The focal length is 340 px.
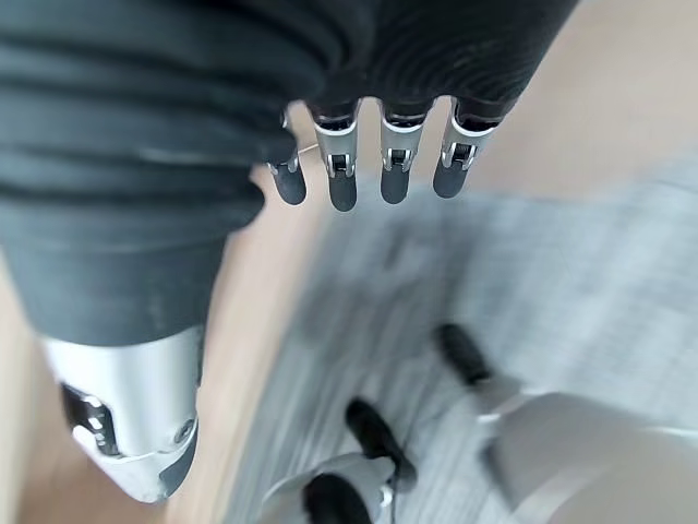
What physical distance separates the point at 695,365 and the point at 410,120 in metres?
0.70

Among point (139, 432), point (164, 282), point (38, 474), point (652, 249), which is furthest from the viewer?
point (652, 249)

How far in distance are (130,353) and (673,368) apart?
75.7 cm

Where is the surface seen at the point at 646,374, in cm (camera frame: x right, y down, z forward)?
(50.4, 15.1, 55.3)

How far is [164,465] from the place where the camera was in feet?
0.33

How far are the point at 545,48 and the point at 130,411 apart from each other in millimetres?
117

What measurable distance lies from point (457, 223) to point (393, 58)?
617mm

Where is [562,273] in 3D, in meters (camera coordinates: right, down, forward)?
(0.391, -0.013, 0.589)

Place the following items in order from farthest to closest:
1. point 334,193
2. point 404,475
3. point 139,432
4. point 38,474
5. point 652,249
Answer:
point 404,475 > point 652,249 > point 38,474 > point 334,193 > point 139,432

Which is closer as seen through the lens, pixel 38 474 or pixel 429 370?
pixel 38 474

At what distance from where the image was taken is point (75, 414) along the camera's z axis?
7.7 cm

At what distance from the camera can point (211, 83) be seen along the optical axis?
0.162 ft

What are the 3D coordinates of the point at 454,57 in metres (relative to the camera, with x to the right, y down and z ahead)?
(0.024, -0.044, 0.067)

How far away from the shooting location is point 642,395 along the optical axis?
55.5 cm

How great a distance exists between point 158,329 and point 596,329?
697mm

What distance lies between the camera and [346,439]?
725 mm

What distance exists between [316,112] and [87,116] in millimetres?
88

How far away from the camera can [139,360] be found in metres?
0.07

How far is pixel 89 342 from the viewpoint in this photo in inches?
2.52

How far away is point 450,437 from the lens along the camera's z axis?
0.65 meters

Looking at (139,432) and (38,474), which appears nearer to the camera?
(139,432)

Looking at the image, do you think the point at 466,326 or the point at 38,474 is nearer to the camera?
the point at 38,474

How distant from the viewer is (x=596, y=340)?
22.64 inches
